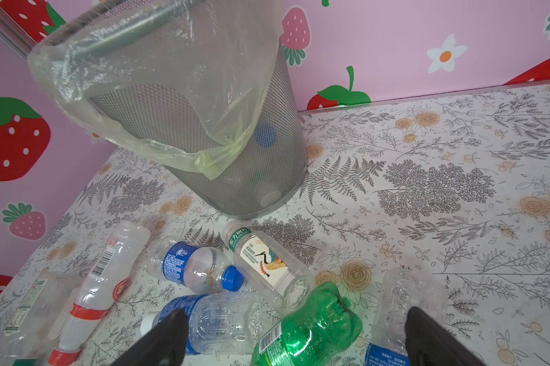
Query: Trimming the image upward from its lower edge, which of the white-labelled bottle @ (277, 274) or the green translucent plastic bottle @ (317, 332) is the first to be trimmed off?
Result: The green translucent plastic bottle.
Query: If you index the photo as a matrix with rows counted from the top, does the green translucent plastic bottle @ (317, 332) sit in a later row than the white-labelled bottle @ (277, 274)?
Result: Yes.
